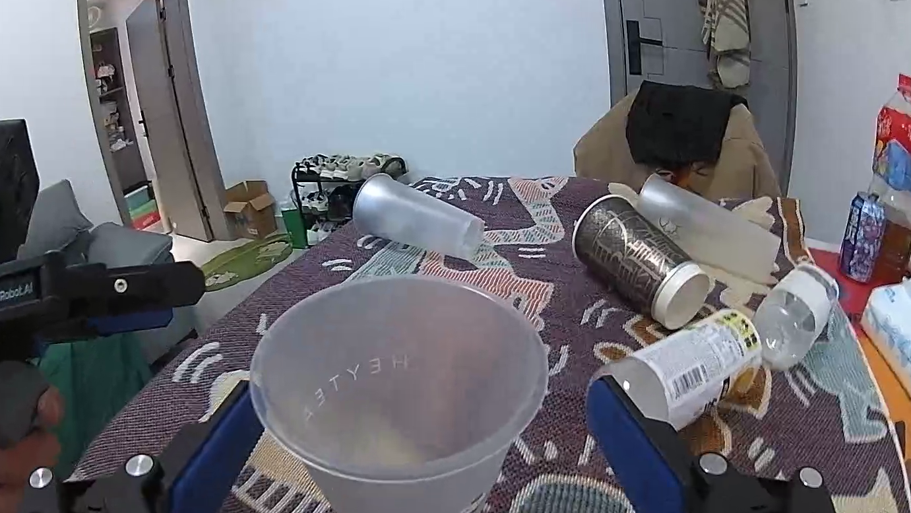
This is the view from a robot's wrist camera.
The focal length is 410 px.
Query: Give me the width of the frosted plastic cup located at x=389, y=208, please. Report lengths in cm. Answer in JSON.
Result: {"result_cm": 6.7}
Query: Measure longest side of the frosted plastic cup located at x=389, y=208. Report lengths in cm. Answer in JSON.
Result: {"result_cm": 16.9}
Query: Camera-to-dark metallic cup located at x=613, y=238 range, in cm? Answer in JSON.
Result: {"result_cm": 35.9}
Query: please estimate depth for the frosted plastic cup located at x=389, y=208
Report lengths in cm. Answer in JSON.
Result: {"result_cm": 50.7}
